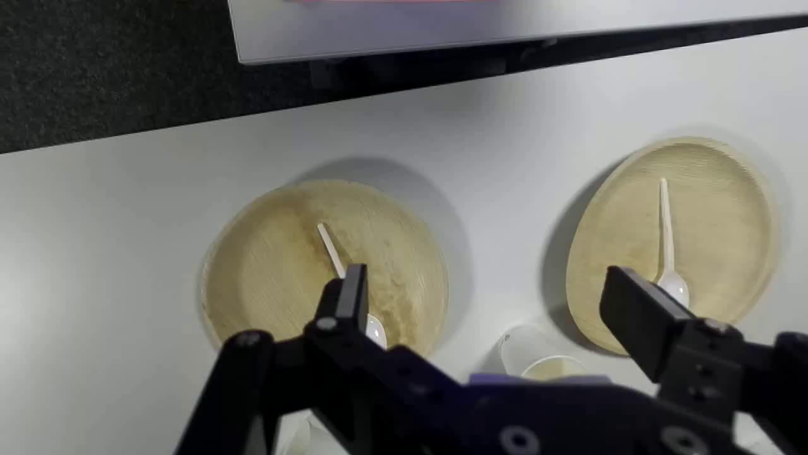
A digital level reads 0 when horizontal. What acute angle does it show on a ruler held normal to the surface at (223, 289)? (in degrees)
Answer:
53
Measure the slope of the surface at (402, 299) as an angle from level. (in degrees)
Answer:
5
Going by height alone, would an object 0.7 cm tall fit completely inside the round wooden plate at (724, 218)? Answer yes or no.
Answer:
yes
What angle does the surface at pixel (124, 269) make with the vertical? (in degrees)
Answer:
90
